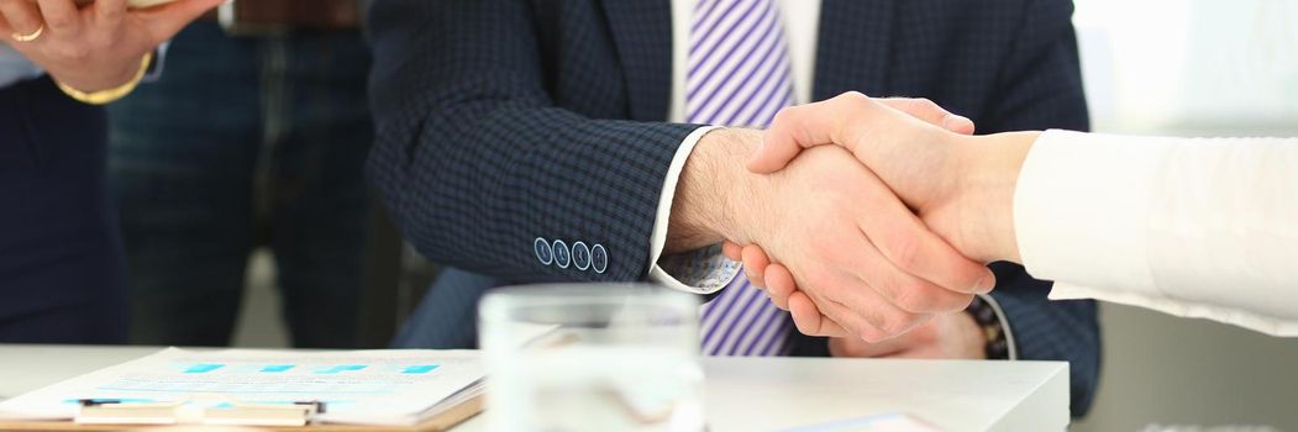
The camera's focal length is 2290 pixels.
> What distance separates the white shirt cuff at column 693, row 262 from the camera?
4.4 feet
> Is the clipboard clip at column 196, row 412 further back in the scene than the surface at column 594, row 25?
no
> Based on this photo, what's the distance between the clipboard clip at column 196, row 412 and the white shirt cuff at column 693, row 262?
1.3 feet
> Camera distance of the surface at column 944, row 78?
4.9 feet
